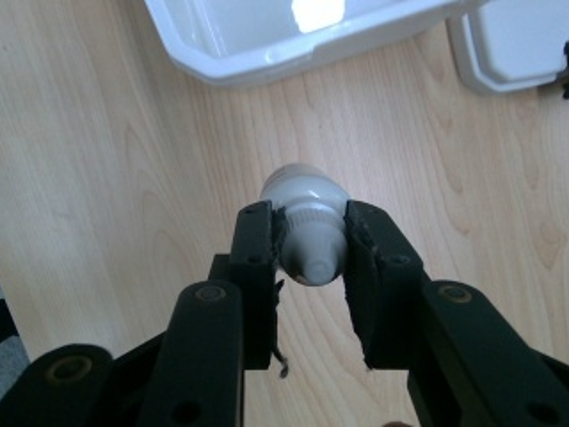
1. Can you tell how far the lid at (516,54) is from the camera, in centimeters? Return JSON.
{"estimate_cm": 24.8}
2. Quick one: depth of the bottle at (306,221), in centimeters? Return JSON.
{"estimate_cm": 10.0}
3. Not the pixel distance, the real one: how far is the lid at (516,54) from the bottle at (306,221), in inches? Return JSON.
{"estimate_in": 9.1}
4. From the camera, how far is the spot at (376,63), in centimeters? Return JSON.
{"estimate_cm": 26.9}
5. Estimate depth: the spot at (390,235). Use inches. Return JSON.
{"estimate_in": 3.5}
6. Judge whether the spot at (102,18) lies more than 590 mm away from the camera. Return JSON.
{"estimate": false}
